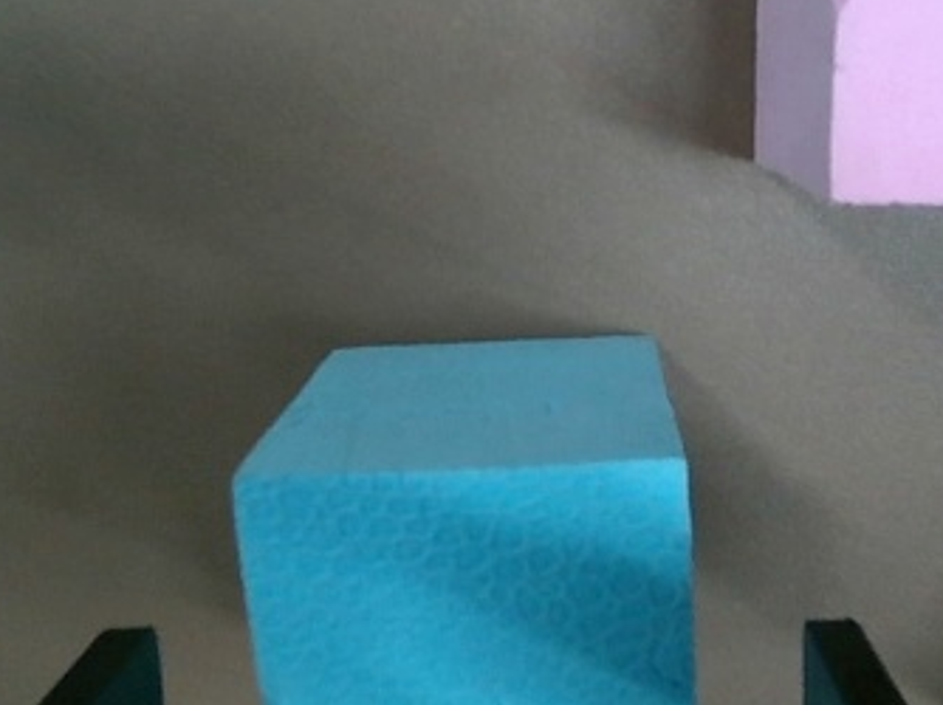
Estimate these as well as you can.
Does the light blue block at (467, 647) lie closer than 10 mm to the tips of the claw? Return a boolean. false
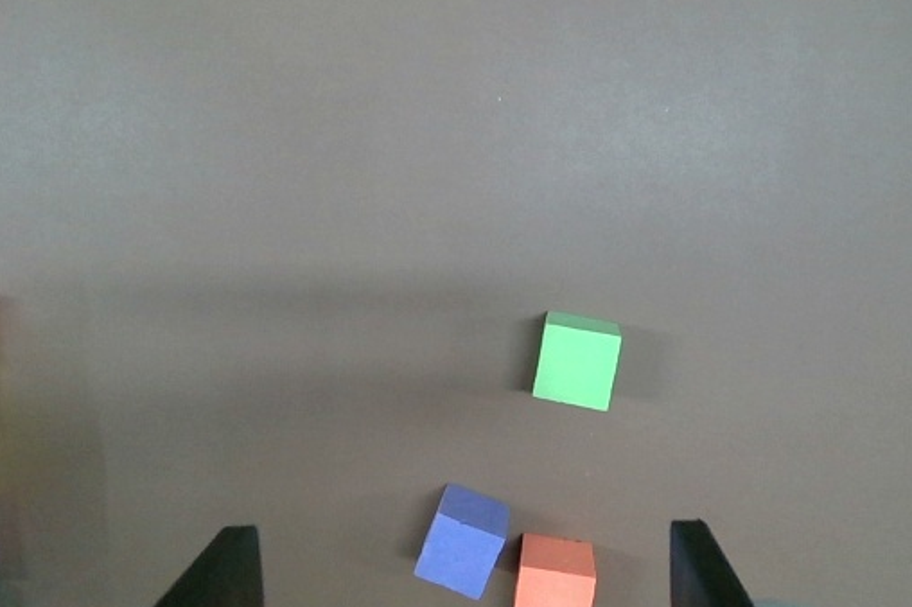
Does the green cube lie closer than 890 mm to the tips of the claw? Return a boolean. true
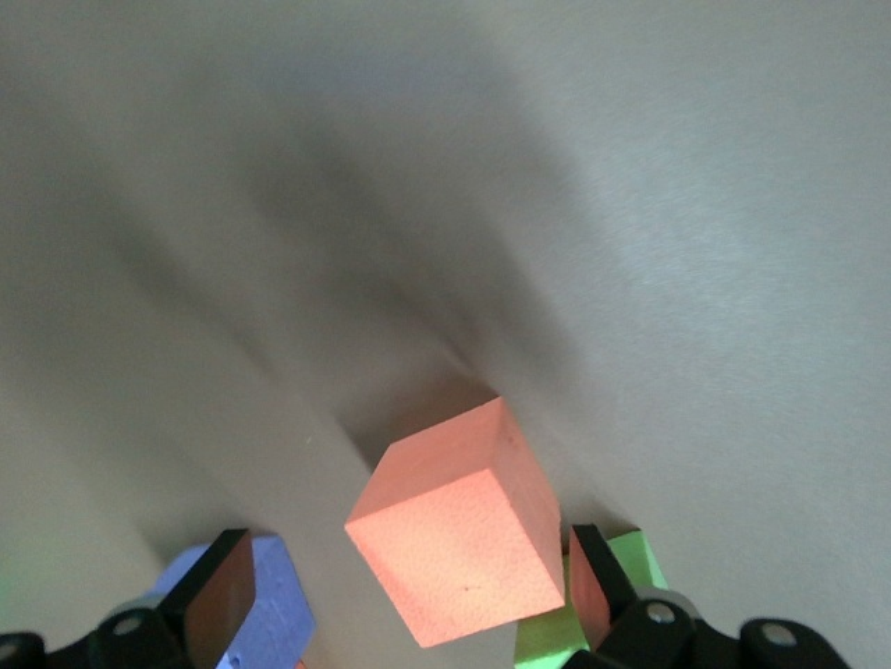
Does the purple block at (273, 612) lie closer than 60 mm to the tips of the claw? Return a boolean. false
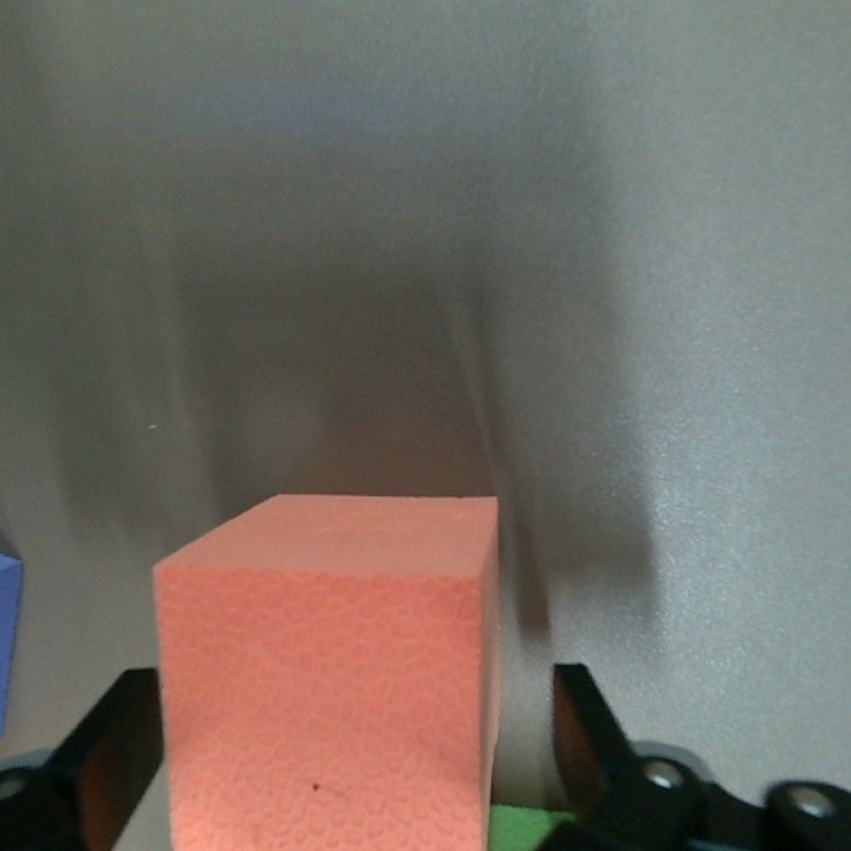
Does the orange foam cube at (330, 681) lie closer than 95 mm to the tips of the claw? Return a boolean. true
